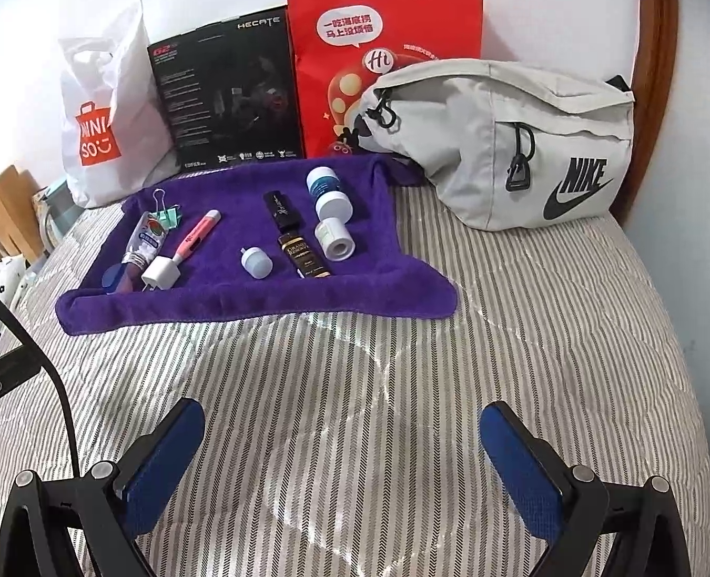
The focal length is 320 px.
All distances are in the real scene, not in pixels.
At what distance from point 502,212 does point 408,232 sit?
102mm

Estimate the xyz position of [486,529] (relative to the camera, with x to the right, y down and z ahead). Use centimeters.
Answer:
(8.5, 14.9, 14.9)

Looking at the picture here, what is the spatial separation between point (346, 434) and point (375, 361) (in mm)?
60

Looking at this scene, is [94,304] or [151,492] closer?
[151,492]

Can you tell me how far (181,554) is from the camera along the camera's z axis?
13.6cm

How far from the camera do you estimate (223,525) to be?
6.09 inches

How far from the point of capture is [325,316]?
0.871 ft

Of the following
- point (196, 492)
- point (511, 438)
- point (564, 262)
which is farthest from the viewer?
point (564, 262)

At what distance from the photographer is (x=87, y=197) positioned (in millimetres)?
411

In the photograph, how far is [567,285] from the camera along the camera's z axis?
0.921ft

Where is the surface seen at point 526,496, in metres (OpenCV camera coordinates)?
(0.049, 0.057, 0.068)

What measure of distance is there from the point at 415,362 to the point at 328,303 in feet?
0.268

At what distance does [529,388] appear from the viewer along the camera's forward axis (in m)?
0.214

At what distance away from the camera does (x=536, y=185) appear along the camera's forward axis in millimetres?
278

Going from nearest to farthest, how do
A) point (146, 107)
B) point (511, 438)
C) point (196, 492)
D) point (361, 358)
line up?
1. point (511, 438)
2. point (196, 492)
3. point (361, 358)
4. point (146, 107)

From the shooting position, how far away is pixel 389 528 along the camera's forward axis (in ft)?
0.509

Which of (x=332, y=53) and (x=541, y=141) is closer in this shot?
(x=541, y=141)

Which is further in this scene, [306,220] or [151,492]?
[306,220]

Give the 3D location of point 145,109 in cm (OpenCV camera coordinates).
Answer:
(-30.5, -27.3, 35.2)

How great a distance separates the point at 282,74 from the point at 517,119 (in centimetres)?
29.0

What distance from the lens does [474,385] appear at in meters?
0.220

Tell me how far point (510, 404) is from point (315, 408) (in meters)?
0.143

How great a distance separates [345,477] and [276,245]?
22.7 cm
